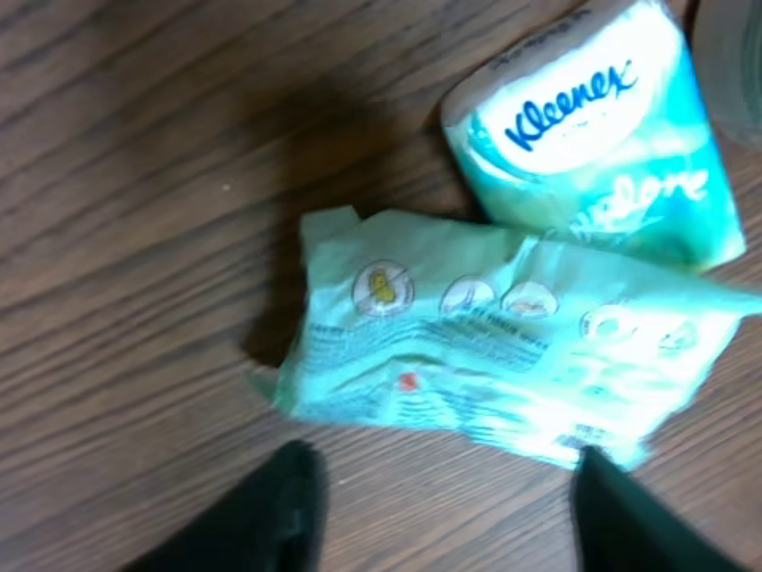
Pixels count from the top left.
In the camera picture, the vertical way to aim at the wipes pack at (580,135) is up.
Measured against the claw, the packet at (507,336) lies right.
The remaining forward travel before the fingers are even with the wipes pack at (580,135) is five centimetres.
The approach depth from the fingertips to the packet at (507,336) is about three centimetres.
